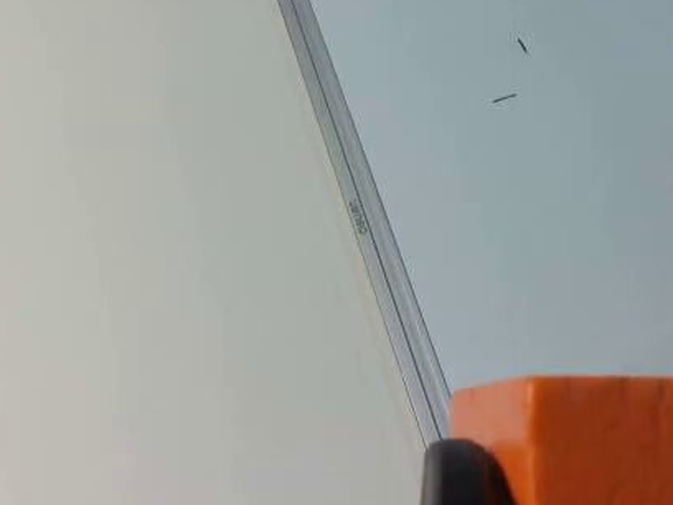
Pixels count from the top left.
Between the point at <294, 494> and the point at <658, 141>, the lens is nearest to the point at <294, 494>.
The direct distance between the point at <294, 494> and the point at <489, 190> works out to 0.184 m.
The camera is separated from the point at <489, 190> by 0.516 m.
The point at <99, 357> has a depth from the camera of 0.476 m.
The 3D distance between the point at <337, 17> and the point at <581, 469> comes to 0.516 m.
